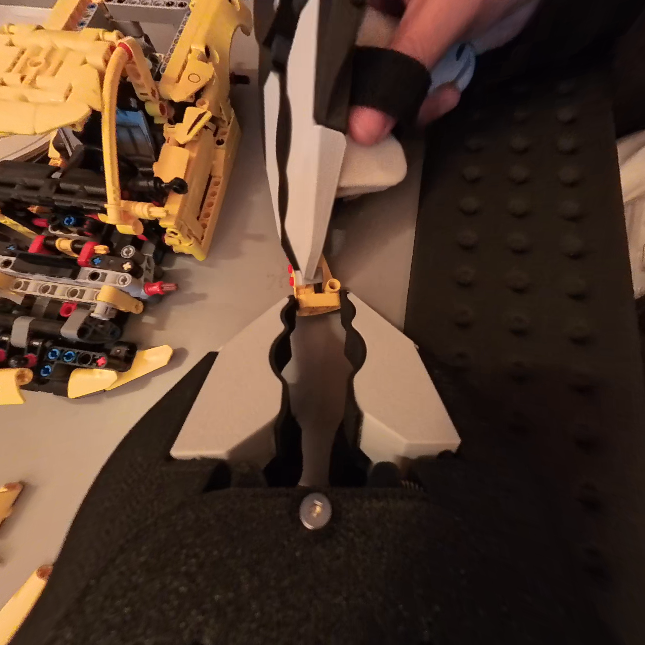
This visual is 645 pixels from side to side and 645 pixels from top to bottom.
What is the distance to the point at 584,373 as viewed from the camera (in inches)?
4.57

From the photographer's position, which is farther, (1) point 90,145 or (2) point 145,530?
(1) point 90,145

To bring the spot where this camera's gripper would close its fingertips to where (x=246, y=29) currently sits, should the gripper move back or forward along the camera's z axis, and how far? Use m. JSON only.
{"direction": "forward", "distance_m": 0.026}

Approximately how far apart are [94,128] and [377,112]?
0.152 meters

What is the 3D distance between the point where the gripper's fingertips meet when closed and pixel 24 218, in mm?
174

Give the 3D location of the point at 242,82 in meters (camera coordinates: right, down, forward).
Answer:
(-0.055, -0.165, 0.186)

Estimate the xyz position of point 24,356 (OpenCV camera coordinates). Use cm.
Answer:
(-13.6, 1.5, 12.3)

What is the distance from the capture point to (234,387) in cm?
8.0

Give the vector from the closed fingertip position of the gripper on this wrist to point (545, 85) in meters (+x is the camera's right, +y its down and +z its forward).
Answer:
(0.134, -0.128, 0.010)

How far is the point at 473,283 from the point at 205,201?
162mm

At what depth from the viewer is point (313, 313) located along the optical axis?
0.150 m

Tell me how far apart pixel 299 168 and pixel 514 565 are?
133 mm

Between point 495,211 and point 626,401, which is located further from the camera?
point 495,211

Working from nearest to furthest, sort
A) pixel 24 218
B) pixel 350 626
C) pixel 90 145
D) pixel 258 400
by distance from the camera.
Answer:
pixel 350 626
pixel 258 400
pixel 90 145
pixel 24 218

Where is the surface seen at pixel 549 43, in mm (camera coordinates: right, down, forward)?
(126, -154, 150)

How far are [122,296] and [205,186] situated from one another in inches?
3.15

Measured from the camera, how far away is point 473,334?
0.419 ft

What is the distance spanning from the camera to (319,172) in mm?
111

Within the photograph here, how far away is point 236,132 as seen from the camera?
0.185 m

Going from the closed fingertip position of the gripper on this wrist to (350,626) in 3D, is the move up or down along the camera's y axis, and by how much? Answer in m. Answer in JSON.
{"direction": "down", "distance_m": 0.057}

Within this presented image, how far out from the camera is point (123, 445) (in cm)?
6.4

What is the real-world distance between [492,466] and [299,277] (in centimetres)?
11.2

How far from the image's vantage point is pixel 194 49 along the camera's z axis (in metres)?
0.150

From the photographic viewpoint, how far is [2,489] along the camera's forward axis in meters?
0.126

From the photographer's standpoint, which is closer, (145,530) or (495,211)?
(145,530)

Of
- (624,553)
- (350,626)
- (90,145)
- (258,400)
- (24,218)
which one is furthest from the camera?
(24,218)

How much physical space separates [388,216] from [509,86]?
0.351ft
